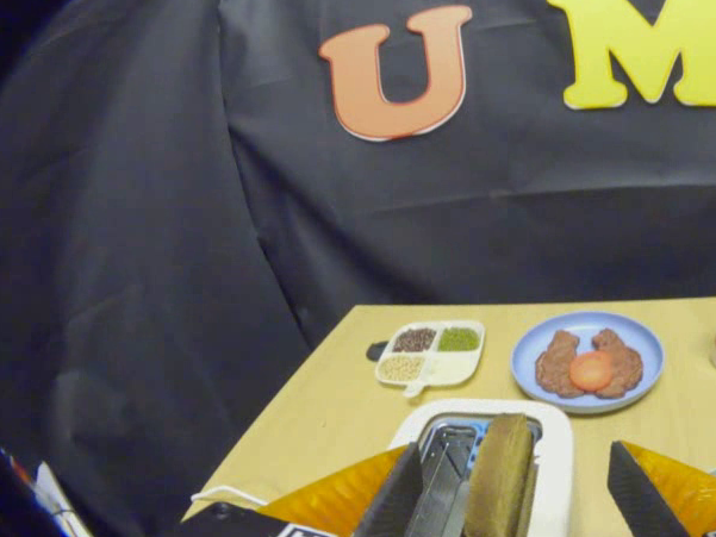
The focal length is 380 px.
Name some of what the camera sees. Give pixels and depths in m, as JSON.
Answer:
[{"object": "blue plate", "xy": [646, 344], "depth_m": 0.398}]

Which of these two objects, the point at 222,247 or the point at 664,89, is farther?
the point at 222,247

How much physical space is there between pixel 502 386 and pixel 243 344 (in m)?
0.609

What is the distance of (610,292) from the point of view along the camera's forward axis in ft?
2.104

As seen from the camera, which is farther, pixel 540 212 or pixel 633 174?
pixel 540 212

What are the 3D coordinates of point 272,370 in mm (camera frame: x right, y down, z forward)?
(-231, 275, 909)

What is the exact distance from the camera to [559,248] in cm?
66.5

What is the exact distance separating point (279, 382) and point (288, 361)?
0.068 m

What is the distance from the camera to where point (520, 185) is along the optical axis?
65.9 cm

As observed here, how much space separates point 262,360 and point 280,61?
0.771 m

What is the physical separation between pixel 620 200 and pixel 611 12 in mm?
437

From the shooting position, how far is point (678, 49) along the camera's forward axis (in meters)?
0.392

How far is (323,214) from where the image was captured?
2.758 ft

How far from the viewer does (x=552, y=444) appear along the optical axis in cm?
18.4

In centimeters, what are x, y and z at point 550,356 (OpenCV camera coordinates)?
(25.4, 14.0, 45.8)

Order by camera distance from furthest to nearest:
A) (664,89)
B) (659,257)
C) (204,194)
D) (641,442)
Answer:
(204,194) > (659,257) > (664,89) > (641,442)

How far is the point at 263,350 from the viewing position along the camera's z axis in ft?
2.944

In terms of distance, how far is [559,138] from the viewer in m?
0.591
